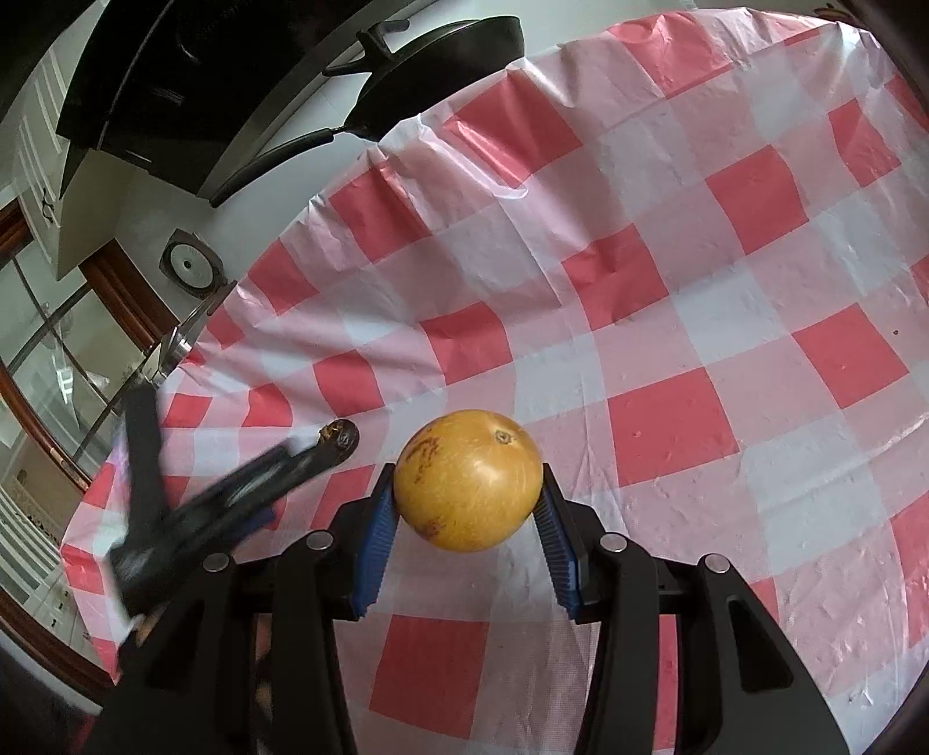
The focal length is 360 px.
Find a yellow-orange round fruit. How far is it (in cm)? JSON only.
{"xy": [469, 475], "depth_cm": 9.0}
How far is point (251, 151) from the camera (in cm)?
63.6
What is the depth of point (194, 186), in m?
0.634
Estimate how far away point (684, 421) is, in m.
0.141
